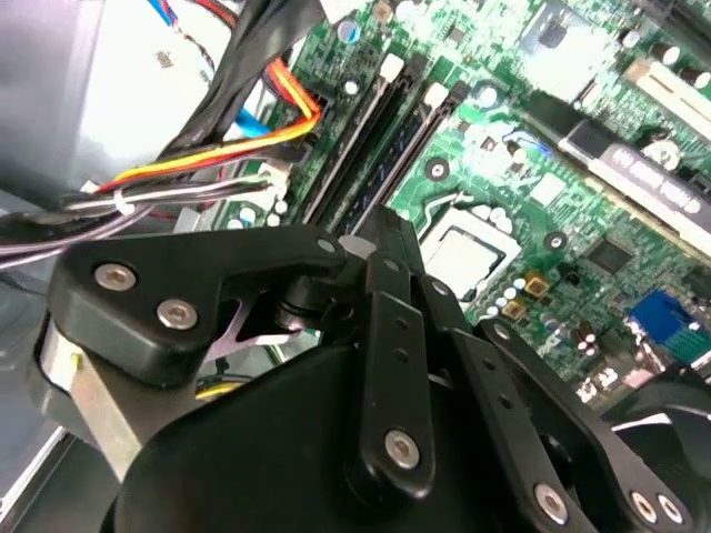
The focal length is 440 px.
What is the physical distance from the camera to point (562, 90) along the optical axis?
19.0 centimetres

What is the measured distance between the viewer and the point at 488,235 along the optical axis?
8.84 inches

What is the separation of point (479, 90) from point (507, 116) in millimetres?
18

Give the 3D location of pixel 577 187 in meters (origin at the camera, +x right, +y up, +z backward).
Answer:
(0.109, 0.037, -0.213)

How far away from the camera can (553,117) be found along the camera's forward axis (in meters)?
0.146

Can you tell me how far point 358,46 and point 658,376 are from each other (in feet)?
0.673

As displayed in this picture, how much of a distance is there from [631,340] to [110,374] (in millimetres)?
275

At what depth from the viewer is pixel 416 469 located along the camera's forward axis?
6.3cm

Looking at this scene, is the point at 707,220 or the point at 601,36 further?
the point at 601,36

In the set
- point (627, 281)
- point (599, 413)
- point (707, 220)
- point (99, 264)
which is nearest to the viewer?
point (99, 264)

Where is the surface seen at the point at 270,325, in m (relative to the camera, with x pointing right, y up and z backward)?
(-0.022, -0.016, -0.114)

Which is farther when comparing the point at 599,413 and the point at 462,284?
the point at 599,413

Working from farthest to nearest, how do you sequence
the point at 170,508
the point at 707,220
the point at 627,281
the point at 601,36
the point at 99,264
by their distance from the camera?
1. the point at 627,281
2. the point at 601,36
3. the point at 707,220
4. the point at 99,264
5. the point at 170,508

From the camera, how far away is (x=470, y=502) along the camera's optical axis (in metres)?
0.070

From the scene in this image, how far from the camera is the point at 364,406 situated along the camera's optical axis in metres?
0.069

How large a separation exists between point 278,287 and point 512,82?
0.477 ft

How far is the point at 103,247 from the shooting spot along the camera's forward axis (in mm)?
80

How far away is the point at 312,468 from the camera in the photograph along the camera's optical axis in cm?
6.3

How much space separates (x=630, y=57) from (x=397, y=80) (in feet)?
0.324

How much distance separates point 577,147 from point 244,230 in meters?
0.104

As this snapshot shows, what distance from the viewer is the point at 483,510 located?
0.069 m

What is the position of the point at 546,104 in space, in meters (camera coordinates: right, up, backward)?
(0.068, 0.056, -0.154)

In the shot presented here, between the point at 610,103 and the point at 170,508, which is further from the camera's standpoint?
the point at 610,103
